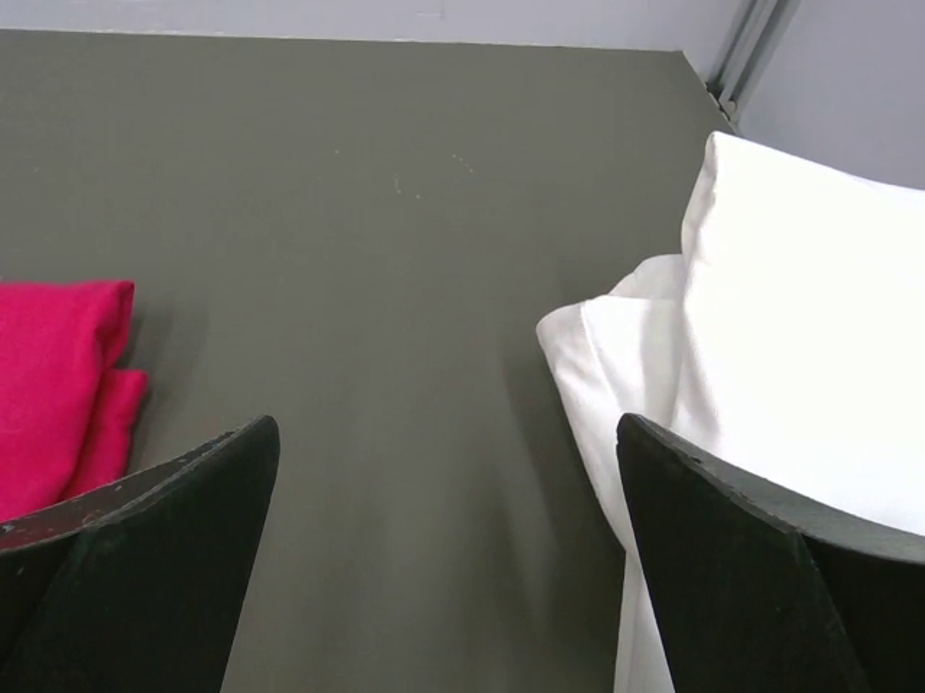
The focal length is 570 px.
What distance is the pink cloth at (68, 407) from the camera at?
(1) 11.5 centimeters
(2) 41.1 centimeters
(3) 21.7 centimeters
3
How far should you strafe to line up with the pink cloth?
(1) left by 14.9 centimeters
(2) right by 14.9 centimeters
1
